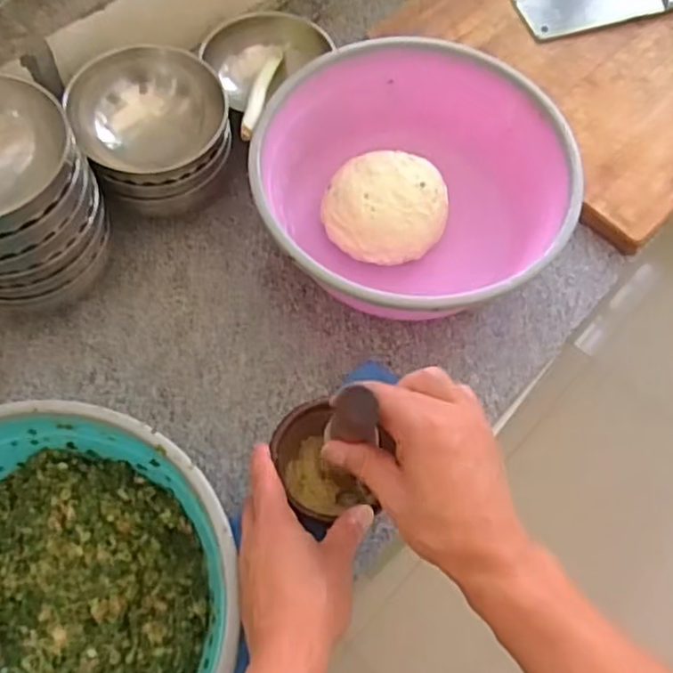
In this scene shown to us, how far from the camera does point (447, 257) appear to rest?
700mm

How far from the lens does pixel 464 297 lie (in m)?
0.564

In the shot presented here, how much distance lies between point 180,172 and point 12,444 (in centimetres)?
27.5

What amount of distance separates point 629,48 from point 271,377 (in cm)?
57.6

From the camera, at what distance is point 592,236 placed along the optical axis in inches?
28.52

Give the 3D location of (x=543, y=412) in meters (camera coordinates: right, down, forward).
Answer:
(0.478, 0.176, 1.589)

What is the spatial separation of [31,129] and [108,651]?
1.324 ft

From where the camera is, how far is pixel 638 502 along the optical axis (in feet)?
4.935

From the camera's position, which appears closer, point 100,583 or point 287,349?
point 100,583

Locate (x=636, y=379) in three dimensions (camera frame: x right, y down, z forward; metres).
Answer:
(0.668, 0.096, 1.531)

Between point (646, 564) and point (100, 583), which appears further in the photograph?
point (646, 564)

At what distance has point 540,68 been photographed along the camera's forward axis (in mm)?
795

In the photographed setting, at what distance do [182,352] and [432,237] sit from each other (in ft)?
0.869

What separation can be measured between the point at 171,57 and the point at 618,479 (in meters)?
1.318

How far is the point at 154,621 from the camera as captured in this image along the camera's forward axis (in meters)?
0.516

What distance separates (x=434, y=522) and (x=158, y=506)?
0.251 m

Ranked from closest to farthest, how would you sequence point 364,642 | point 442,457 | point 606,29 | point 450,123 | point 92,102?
point 442,457 < point 92,102 < point 450,123 < point 606,29 < point 364,642

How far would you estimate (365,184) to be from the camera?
65.6 cm

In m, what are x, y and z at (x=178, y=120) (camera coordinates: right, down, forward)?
(-0.150, -0.205, 0.655)

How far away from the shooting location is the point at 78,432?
1.761 feet

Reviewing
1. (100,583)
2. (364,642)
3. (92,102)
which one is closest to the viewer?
(100,583)

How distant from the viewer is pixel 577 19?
824 millimetres
